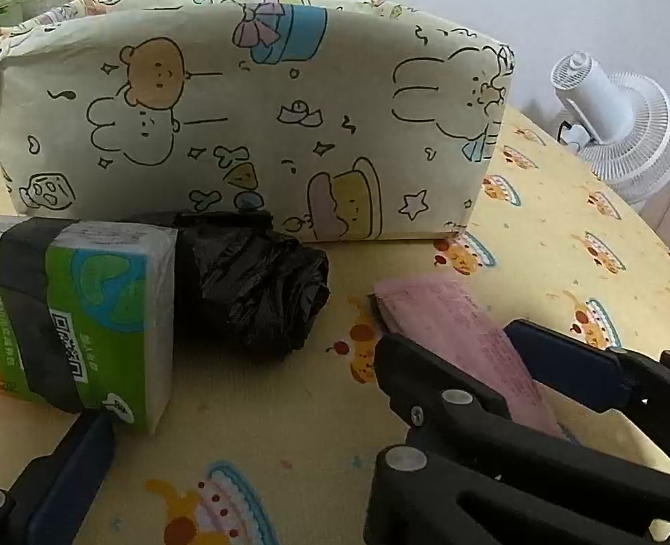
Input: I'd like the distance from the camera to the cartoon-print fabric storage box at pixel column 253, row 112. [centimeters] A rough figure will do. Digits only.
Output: 13
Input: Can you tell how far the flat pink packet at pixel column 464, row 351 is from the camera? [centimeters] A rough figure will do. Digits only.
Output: 15
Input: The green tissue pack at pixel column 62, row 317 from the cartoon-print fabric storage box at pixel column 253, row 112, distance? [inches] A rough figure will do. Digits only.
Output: 3
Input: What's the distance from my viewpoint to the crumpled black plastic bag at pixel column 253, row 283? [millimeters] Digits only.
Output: 124
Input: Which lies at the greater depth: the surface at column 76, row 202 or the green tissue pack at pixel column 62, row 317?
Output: surface at column 76, row 202
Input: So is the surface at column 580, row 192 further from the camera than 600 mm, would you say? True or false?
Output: false
